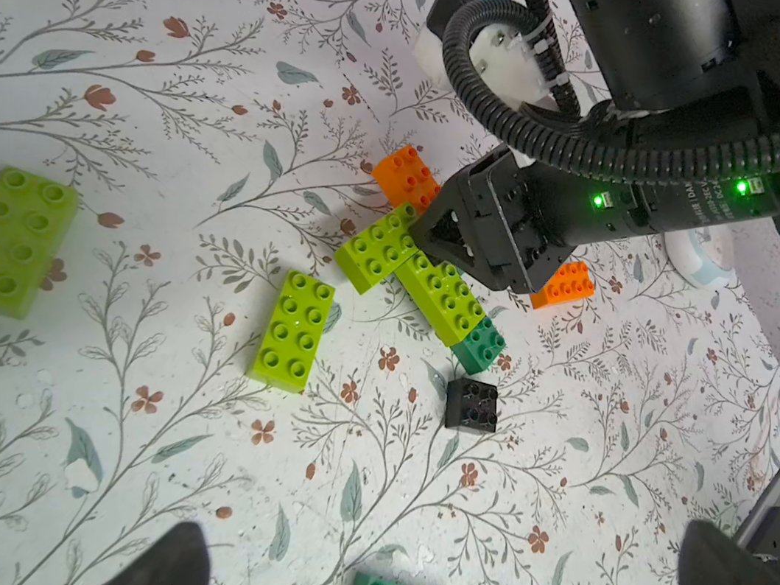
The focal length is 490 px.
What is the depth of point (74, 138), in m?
0.284
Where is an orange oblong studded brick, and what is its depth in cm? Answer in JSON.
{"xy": [571, 286], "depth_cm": 44.5}
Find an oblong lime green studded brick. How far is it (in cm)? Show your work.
Pixel: (281, 367)
Opposite edges: (273, 385), (317, 280)
Span in the image = √((317 - 273)² + (385 - 280)²) = 114 px
True span ≈ 6.5 cm
Distance from the camera = focal length × true span / span in the image = 490 × 6.5 / 114 = 27.9 cm
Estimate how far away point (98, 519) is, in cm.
23.8
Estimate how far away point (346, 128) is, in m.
0.388
